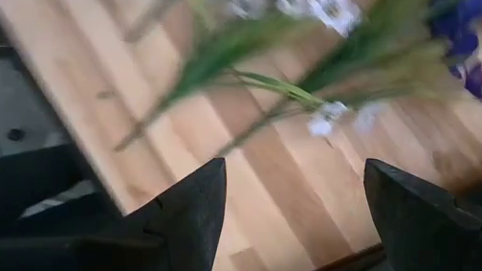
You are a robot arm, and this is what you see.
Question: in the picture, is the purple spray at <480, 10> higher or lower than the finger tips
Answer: higher

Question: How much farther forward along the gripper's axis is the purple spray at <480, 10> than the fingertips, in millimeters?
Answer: 119 millimeters

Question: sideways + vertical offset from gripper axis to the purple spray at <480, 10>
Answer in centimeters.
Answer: right: 12.8 centimeters; up: 5.0 centimeters

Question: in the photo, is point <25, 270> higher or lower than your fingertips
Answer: lower

